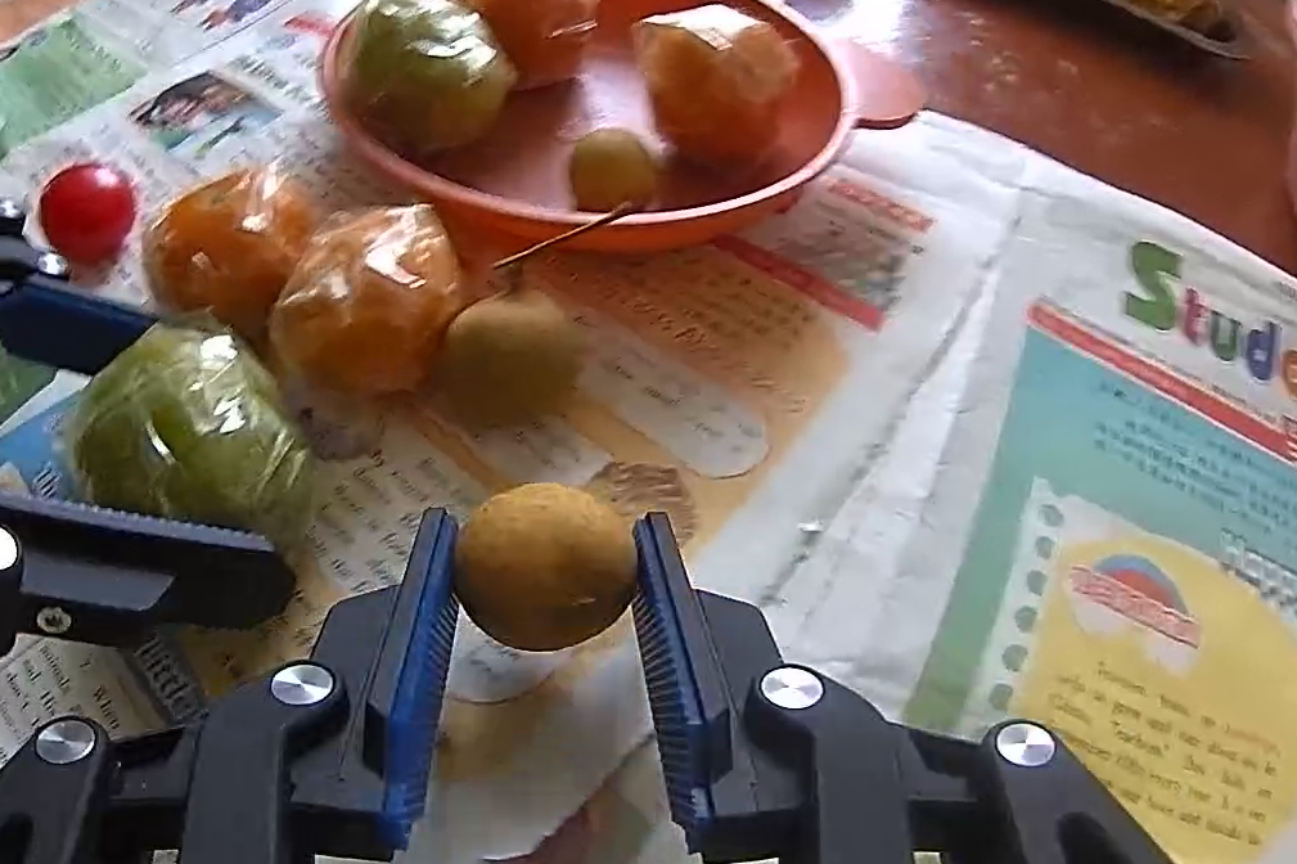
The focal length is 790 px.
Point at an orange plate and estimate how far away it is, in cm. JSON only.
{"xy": [499, 165], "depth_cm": 21.2}
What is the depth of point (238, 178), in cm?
16.9
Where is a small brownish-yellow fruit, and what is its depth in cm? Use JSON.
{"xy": [541, 565], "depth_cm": 10.7}
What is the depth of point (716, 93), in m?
0.179
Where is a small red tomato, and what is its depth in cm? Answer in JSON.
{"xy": [85, 205], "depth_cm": 19.0}
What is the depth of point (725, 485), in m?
0.148
